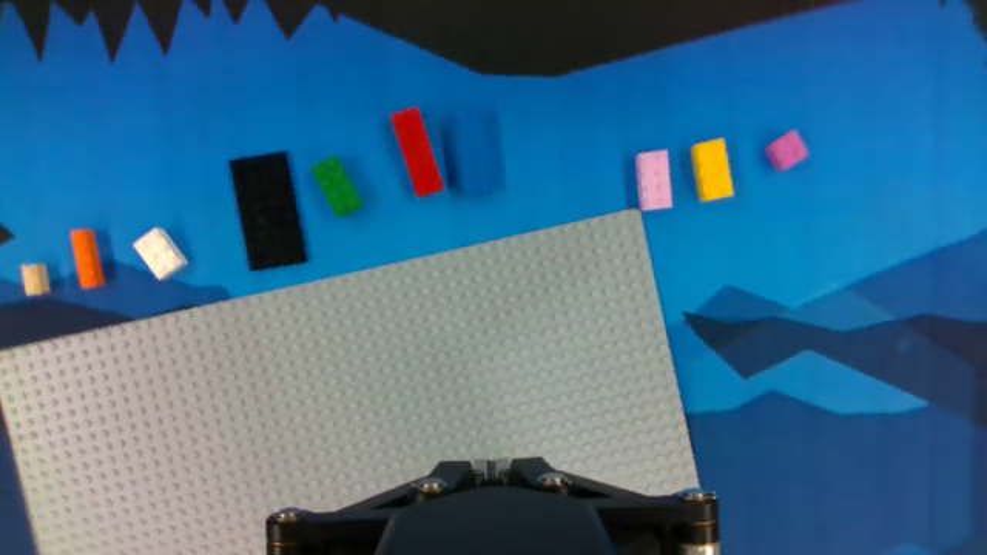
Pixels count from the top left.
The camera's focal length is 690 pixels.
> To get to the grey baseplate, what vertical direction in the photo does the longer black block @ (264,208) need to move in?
Down
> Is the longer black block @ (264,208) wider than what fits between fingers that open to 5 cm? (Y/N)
N
